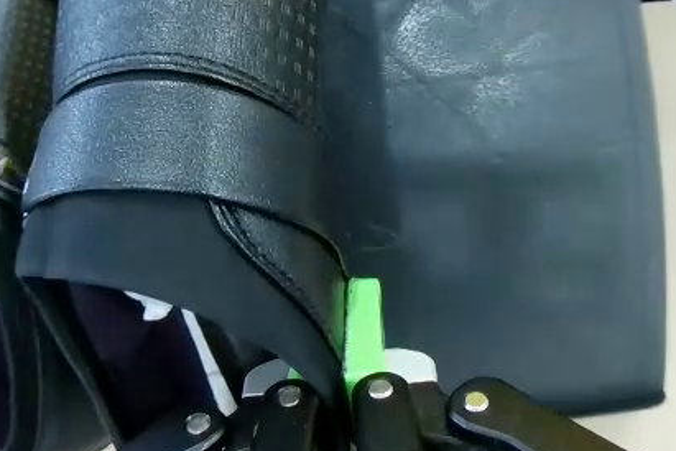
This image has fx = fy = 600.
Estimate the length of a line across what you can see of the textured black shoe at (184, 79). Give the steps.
True size ≈ 5.6 cm
Edges: (55, 74), (318, 85)
Size in pixels = sqrt((318 - 55)^2 + (85 - 74)^2) = 263 px
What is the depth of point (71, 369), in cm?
20.0
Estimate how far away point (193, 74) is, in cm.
10.9
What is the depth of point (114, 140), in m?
0.102
